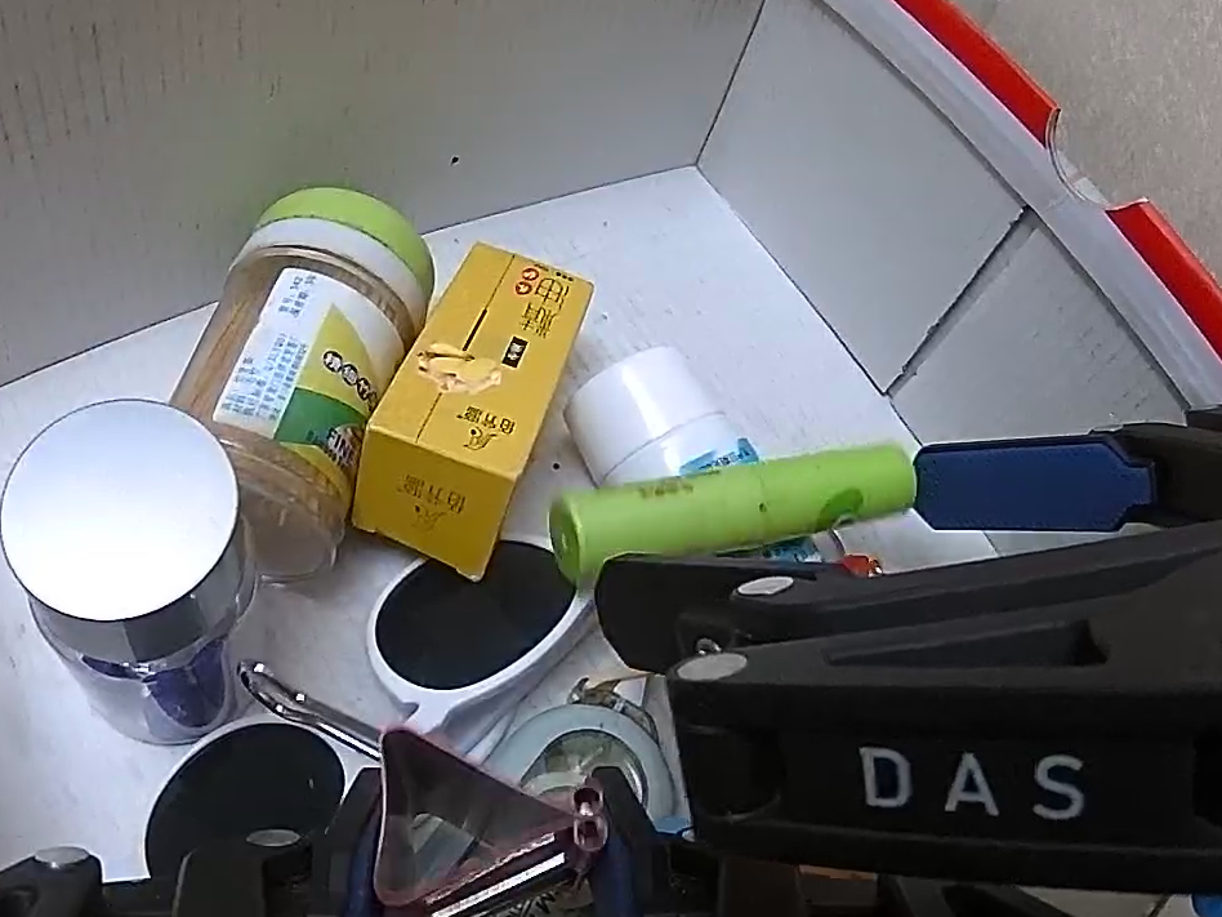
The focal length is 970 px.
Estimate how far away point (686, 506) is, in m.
0.184
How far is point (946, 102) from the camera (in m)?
0.197
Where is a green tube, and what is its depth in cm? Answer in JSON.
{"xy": [732, 508], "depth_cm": 18.5}
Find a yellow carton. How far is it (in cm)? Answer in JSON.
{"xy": [453, 426], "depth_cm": 18.4}
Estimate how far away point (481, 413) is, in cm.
18.8
